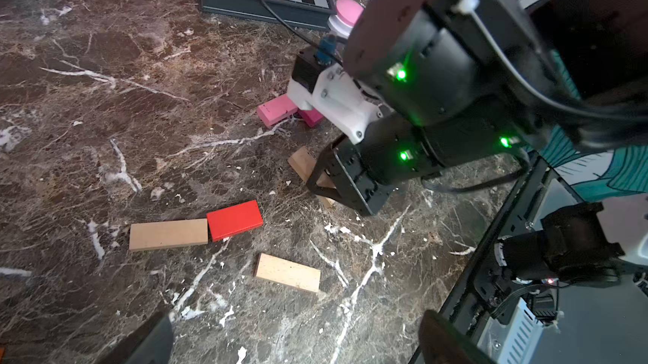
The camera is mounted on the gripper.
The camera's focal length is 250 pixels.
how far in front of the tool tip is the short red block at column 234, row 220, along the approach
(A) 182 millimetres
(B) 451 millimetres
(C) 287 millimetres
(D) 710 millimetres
A
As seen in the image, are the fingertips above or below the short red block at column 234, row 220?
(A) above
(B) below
B
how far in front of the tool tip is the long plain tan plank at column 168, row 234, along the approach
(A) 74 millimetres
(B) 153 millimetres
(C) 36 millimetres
B
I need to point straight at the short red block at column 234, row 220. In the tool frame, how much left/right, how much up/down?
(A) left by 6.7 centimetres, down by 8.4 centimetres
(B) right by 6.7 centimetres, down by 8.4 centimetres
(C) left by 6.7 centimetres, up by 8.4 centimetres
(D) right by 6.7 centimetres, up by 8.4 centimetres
A
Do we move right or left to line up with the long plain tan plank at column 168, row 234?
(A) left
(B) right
A
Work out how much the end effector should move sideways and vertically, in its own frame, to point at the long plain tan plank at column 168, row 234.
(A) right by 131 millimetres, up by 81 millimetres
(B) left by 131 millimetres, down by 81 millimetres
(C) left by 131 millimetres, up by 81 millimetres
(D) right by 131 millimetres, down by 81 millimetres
B
